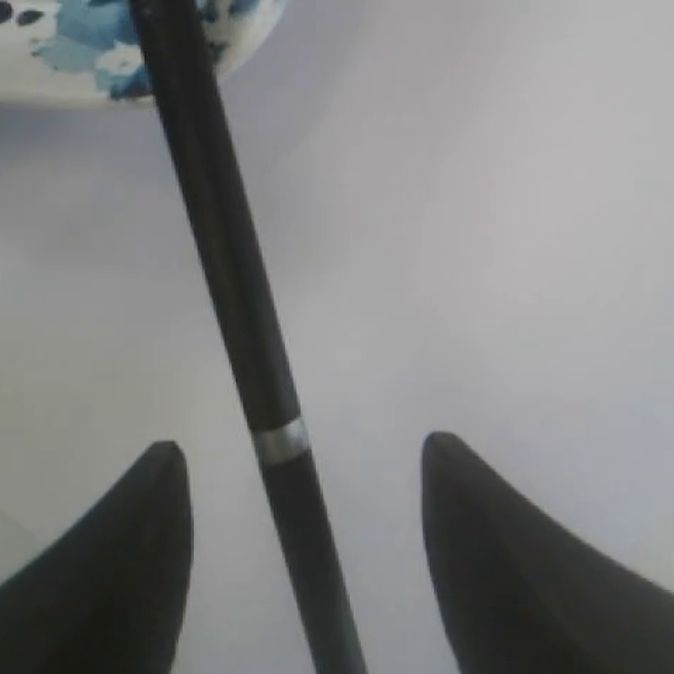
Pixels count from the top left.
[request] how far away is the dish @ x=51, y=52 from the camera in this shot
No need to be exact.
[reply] approx. 13 centimeters
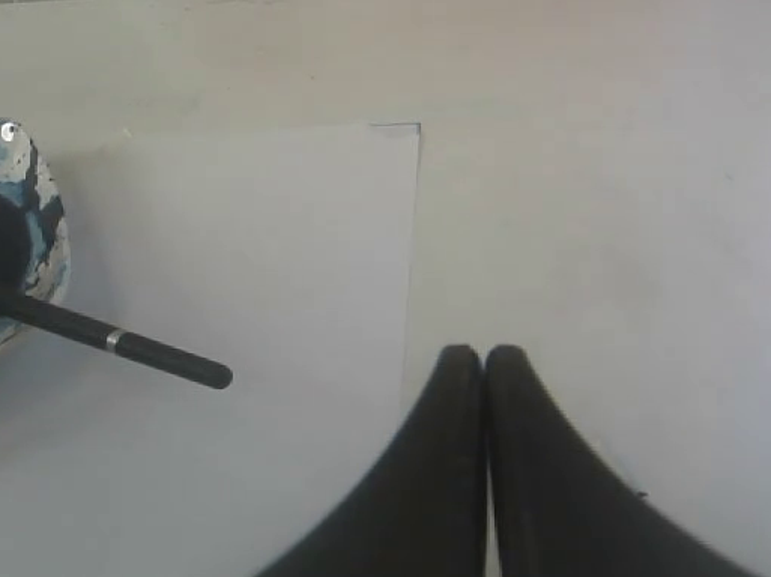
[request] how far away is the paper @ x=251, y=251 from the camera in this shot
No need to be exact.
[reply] approx. 39 centimeters
